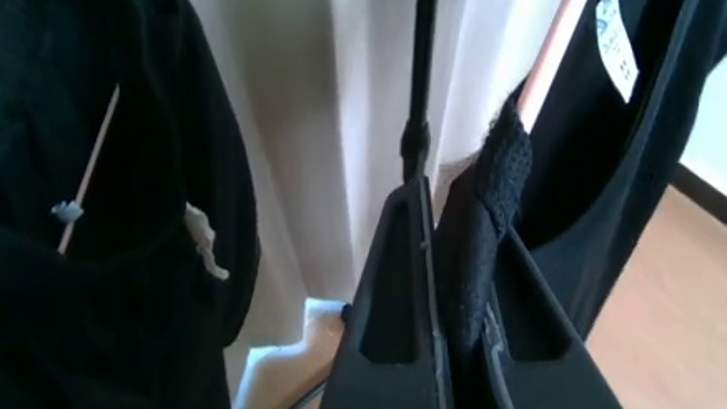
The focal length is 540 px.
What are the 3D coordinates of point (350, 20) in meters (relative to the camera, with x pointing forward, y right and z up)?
(0.720, -0.016, 0.241)

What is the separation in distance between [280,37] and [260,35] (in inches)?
1.01

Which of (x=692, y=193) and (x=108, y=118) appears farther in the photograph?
(x=692, y=193)

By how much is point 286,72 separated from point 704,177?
1.36 meters

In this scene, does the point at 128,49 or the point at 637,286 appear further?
the point at 637,286

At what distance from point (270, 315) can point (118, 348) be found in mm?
888

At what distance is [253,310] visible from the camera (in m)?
1.17

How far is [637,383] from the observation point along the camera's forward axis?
4.139 ft

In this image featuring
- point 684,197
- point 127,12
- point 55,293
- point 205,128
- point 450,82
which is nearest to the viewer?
point 55,293

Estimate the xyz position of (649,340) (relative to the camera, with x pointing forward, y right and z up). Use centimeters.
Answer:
(132.7, 73.7, -34.9)

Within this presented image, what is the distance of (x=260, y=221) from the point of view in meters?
0.98

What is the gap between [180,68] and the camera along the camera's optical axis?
1.531ft

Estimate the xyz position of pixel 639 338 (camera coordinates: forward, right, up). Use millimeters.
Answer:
(1332, 713, -346)

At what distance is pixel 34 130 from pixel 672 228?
1.63m

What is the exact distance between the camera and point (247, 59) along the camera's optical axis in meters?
0.72

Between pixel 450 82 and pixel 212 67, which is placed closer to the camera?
pixel 212 67

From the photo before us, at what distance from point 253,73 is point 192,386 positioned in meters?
0.44

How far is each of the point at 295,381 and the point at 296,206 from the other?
1.657 feet

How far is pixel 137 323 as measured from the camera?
370mm

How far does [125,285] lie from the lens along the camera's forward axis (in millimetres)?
360

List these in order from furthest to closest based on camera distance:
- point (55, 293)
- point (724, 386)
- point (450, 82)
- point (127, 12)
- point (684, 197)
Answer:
1. point (684, 197)
2. point (724, 386)
3. point (450, 82)
4. point (127, 12)
5. point (55, 293)

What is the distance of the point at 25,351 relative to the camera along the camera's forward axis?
0.28 m

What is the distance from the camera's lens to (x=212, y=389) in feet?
1.70
